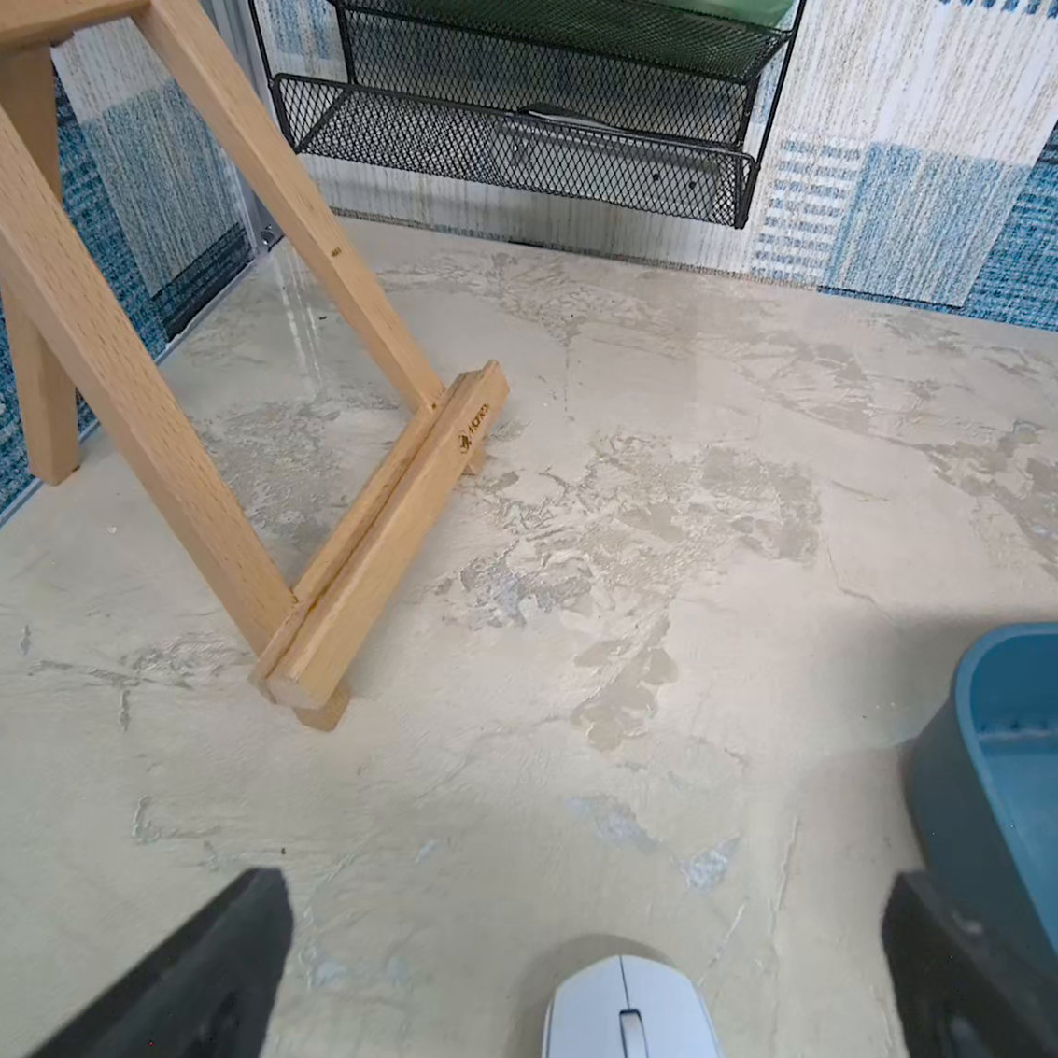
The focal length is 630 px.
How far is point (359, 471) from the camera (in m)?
0.353
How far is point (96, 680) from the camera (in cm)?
26.4
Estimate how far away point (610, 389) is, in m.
0.423
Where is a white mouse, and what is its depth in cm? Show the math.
Pixel: (633, 1056)
Opposite edges: (543, 1037), (715, 1037)
Apparent size = 715 − 543 = 172 px
Real size ≈ 5.2 cm
Depth = focal length × real size ÷ apparent size = 630 × 5.2 ÷ 172 = 19.0 cm
